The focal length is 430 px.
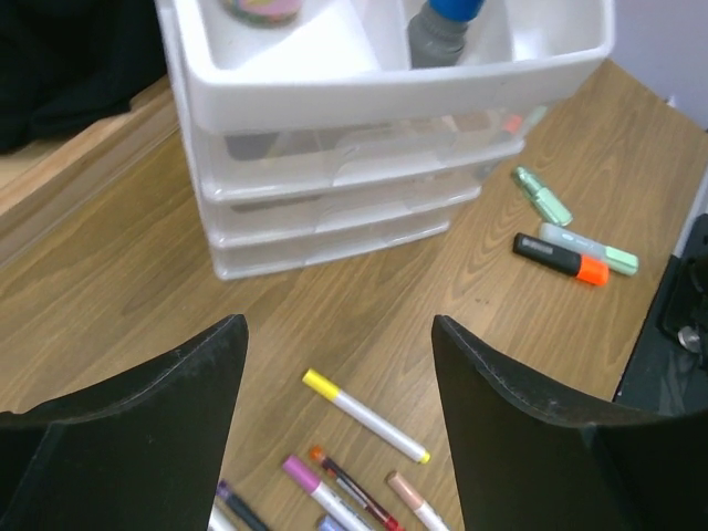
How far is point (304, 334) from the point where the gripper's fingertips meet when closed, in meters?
0.231

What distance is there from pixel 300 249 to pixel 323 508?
0.204 meters

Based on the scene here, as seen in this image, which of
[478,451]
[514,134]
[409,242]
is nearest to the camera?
[478,451]

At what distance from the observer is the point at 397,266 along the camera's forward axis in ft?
1.380

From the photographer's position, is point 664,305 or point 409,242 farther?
point 664,305

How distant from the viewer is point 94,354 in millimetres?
329

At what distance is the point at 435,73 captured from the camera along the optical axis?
0.208 metres

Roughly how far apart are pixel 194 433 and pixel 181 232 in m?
0.309

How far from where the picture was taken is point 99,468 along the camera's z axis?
6.7 centimetres

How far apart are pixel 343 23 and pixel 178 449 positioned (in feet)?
0.734

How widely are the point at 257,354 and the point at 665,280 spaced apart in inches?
18.32

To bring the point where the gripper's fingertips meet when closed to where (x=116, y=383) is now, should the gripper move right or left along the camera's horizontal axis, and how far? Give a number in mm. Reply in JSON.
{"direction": "left", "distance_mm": 43}

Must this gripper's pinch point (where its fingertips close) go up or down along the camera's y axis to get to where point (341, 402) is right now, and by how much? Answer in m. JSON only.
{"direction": "down", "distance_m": 0.088}

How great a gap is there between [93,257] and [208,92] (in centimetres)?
24.6

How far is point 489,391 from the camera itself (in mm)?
88

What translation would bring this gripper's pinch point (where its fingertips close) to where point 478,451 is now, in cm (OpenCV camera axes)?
(3.4, 2.2, -5.1)

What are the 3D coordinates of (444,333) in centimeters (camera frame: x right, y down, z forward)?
(2.7, 1.9, 13.5)

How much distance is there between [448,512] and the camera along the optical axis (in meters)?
0.348

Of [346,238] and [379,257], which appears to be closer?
[346,238]

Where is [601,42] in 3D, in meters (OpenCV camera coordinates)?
(0.139, -0.129, 0.243)

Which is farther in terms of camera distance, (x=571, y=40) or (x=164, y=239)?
(x=164, y=239)

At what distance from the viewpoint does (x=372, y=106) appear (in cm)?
21.2

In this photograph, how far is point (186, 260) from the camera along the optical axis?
37.3 centimetres

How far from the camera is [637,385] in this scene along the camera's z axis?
436mm

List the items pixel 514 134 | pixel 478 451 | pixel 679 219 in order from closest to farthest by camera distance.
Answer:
pixel 478 451 < pixel 514 134 < pixel 679 219

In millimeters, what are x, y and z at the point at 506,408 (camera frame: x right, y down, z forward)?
(27, 25, 79)

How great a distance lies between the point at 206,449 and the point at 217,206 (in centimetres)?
18.2
